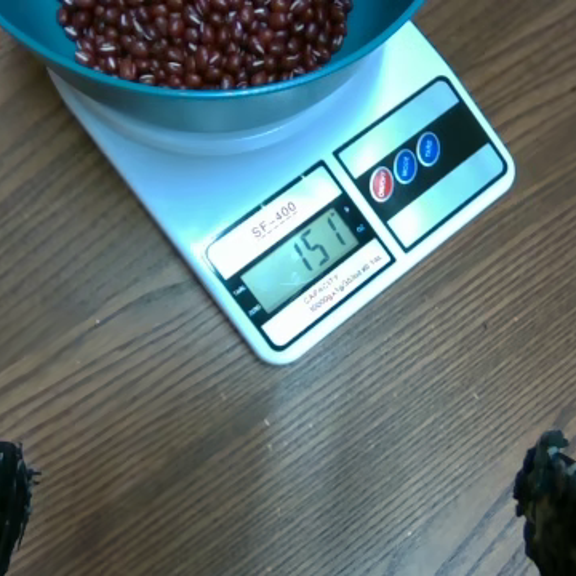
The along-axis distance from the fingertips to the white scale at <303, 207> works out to 0.149 metres.
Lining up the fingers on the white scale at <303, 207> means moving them 0.009 metres to the right and 0.004 metres up.
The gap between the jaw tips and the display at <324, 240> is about 0.145 metres.
